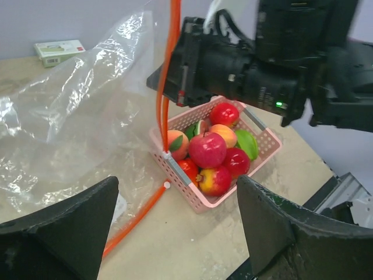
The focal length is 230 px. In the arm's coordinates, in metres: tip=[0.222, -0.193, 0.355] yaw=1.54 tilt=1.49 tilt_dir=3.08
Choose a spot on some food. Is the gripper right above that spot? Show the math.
Food: pixel (207, 149)
Going straight down, the gripper lands at: (126, 264)
Offset right in the picture: about 0.117 m
Offset up in the picture: about 0.191 m
Picture right, in the arm's axes = (cos(yaw), sin(yaw)) = (cos(1.54), sin(1.54)) = (0.031, 1.000)
Picture up, in the arm's axes = (-sin(yaw), cos(yaw)) = (-1.000, 0.031)
Move = offset right * picture right + offset up * picture up = 0.117 * (0.031, 1.000) + 0.191 * (-1.000, 0.031) = (-0.187, 0.123) m
Goal = tip + move = (0.222, -0.193) + (-0.187, 0.123) = (0.035, -0.070) m
Distance to move = sqrt((-0.187)^2 + 0.123^2) = 0.224 m
Lined up (within 0.02 m)? 0.224 >= 0.02, so no
